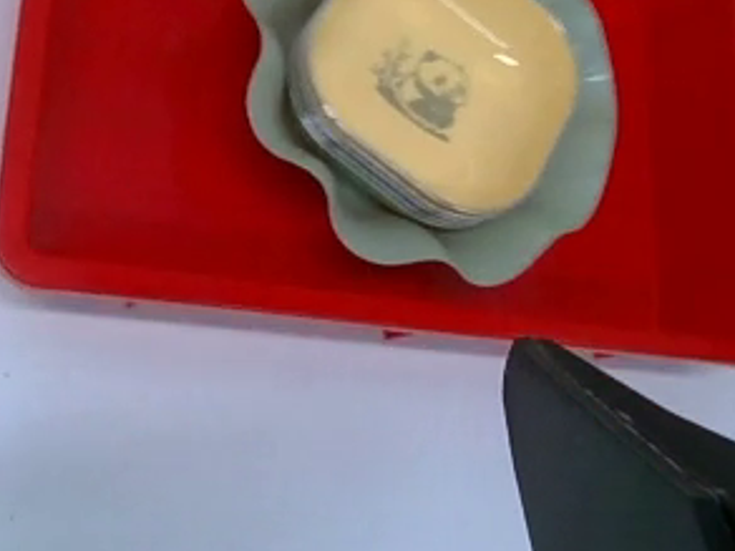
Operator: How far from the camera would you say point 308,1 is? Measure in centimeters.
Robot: 51.6
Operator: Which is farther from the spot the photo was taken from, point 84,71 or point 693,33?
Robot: point 693,33
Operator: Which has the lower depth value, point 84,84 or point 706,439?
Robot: point 706,439
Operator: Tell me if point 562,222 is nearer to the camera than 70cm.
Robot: Yes.
